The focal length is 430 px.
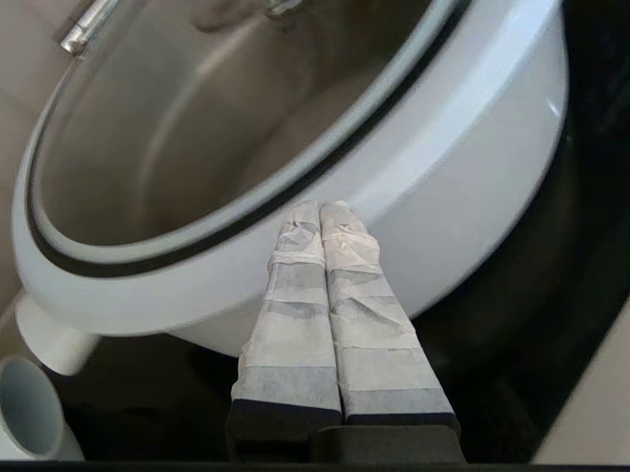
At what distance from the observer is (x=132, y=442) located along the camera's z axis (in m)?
0.283

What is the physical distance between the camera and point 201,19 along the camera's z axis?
1.201 feet

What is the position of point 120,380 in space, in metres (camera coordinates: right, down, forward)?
(-0.150, 0.112, 0.317)

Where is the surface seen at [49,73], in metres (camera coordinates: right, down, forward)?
(-0.244, -0.150, 0.375)

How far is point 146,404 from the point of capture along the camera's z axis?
0.293 m

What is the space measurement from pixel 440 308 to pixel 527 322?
0.131 ft

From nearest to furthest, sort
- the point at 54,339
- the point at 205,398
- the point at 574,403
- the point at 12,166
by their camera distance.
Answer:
1. the point at 574,403
2. the point at 54,339
3. the point at 205,398
4. the point at 12,166

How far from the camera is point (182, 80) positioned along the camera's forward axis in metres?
0.382

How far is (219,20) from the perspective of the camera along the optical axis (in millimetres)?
369

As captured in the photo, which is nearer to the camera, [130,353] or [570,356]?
[570,356]

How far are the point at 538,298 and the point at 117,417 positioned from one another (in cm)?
28.6

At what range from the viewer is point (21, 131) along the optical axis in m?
0.378

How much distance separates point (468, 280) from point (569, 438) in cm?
7.9

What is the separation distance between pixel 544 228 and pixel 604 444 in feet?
0.319

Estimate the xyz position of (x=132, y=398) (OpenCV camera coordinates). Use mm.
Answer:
(-134, 119, 302)

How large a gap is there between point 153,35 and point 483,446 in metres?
0.384

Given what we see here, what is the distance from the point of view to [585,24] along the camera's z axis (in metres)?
0.262

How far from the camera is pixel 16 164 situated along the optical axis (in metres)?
0.384

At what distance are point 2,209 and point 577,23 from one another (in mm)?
484

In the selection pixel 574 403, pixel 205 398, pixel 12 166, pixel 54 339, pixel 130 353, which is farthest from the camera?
pixel 12 166

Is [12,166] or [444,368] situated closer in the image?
[444,368]

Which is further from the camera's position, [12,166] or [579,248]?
[12,166]

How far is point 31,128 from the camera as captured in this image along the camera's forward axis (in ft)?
1.253
